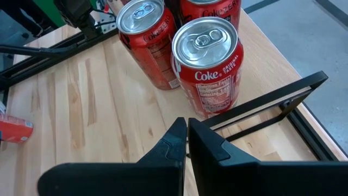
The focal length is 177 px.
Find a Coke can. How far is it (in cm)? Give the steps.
Location: (207, 65)
Edges: (177, 78), (243, 52)
Span in pixels = √((243 − 177)² + (78 − 52)²) = 71 px
Physical span ≈ 5.9 cm
Distance from the camera = focal length × physical span ÷ span in pixels = 177 × 5.9 ÷ 71 = 14.7 cm
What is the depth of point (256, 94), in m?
0.235
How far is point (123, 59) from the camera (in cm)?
53.6
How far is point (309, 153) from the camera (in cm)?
31.1
